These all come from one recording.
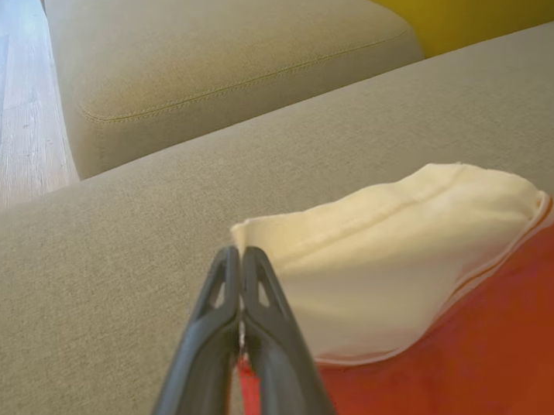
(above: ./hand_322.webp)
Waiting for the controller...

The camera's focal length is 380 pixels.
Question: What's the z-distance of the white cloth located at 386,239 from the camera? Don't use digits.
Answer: Thirteen centimetres.

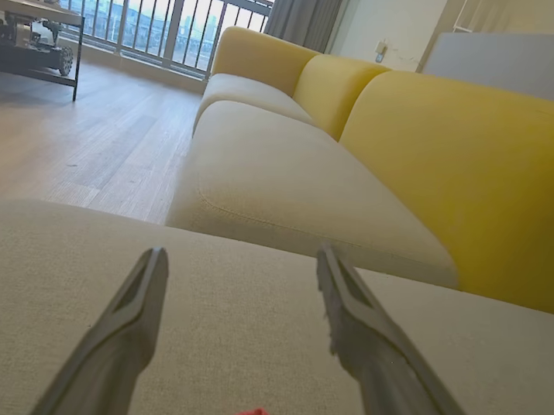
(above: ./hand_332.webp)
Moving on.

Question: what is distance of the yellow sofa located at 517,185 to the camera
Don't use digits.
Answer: Seventy-seven centimetres.

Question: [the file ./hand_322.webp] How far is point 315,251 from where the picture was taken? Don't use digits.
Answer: Twelve centimetres.

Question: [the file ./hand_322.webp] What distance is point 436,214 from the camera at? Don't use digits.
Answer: Fifteen centimetres.

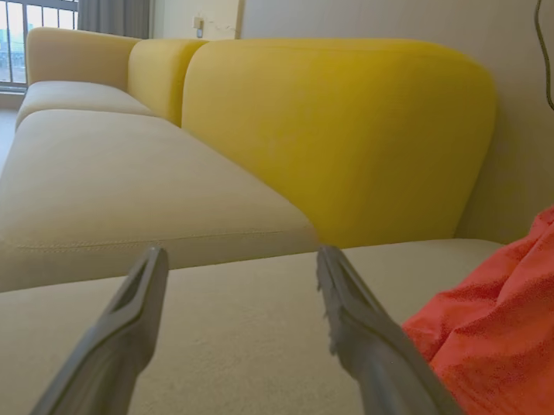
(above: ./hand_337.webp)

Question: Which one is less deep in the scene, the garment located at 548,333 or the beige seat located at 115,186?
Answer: The garment.

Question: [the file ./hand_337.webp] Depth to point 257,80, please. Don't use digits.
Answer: One hundred three centimetres.

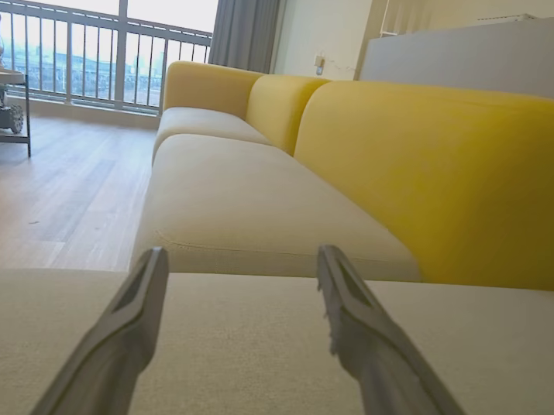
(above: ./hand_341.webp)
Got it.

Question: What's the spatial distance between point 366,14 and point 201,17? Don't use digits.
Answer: Two hundred twenty-nine centimetres.

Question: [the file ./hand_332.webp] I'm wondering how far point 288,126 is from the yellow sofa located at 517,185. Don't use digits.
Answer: Eighty-three centimetres.

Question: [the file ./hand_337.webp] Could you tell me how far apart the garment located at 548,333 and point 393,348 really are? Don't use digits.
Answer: Twenty-five centimetres.

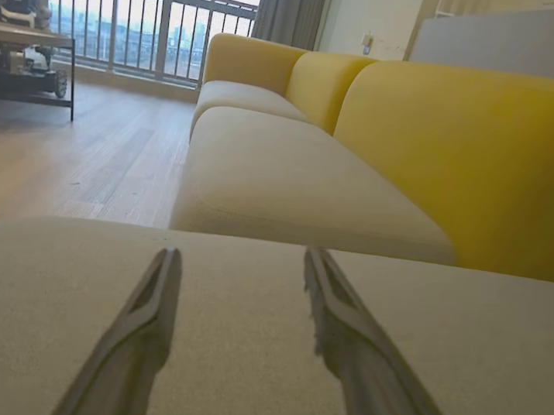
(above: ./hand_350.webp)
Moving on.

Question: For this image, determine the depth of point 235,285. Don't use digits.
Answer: Thirty-eight centimetres.

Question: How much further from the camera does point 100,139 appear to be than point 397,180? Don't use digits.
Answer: Eighty-one centimetres.

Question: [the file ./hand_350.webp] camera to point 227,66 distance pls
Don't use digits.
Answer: Two hundred eighty-five centimetres.

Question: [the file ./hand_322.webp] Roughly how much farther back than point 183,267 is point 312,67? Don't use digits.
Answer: Thirty-three centimetres.

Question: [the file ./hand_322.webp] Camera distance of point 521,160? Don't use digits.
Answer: Twenty-nine centimetres.

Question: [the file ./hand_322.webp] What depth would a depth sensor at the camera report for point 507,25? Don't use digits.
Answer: Sixty-five centimetres.

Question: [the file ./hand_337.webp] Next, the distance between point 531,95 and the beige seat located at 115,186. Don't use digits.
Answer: Seventy-nine centimetres.

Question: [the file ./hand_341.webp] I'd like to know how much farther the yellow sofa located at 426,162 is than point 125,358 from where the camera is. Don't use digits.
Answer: Eighty-two centimetres.

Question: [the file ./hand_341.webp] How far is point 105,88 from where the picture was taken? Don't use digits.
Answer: Three hundred sixty-eight centimetres.

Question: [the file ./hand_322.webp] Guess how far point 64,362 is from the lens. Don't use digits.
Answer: Nineteen centimetres.

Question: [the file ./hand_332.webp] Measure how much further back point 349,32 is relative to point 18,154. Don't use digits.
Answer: One hundred eighty centimetres.

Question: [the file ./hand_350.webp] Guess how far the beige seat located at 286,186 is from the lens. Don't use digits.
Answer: Seventy-nine centimetres.

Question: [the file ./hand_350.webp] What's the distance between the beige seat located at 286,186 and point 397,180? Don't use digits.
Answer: Forty-nine centimetres.

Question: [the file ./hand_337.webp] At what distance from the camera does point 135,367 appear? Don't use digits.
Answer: Eight centimetres.

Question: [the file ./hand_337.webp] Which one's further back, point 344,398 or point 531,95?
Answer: Point 531,95.

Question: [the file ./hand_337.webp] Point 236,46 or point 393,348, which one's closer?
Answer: Point 393,348.

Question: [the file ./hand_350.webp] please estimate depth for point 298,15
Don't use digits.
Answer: Three hundred sixty centimetres.

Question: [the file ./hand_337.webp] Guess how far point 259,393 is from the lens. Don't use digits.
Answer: Twenty-five centimetres.

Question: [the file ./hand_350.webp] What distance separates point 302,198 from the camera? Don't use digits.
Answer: Seventy-six centimetres.

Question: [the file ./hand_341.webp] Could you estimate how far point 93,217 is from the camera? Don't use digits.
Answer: One hundred forty-seven centimetres.

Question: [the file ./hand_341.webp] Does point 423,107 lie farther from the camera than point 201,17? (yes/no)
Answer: No.

